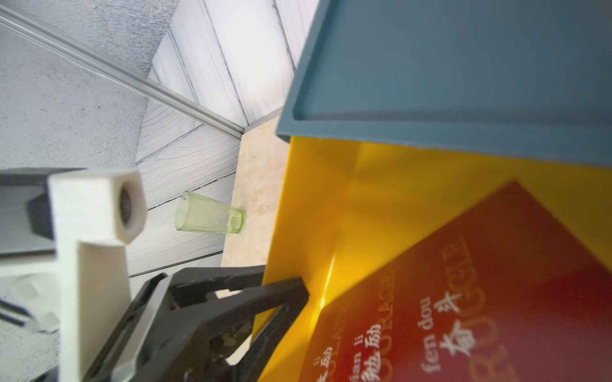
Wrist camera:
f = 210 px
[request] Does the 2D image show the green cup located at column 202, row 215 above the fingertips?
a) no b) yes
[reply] b) yes
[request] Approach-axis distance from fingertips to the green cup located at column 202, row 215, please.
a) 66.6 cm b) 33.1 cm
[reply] b) 33.1 cm
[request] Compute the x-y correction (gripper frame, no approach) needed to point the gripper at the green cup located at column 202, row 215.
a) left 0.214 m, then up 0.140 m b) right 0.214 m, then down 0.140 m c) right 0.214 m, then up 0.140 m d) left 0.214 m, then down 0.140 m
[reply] d) left 0.214 m, then down 0.140 m
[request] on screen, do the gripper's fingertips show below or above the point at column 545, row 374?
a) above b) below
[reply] a) above
